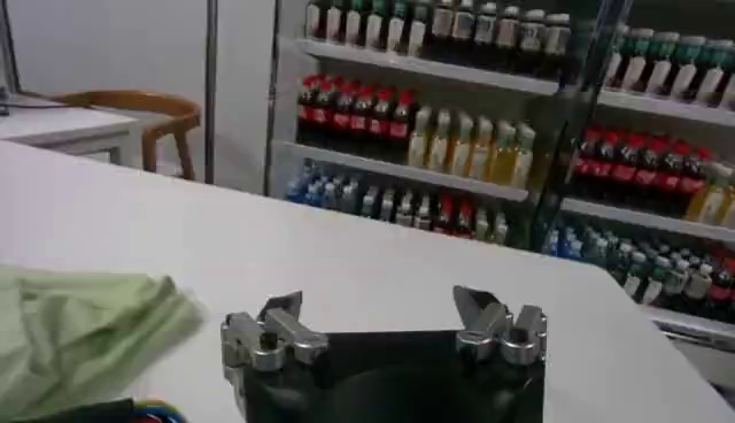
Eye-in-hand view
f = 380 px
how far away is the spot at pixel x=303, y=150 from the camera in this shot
1.39 meters
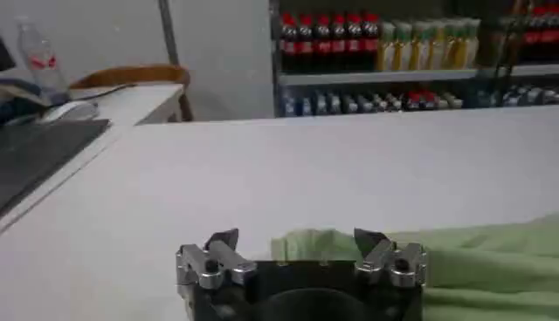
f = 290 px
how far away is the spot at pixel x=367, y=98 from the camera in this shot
1.48 meters
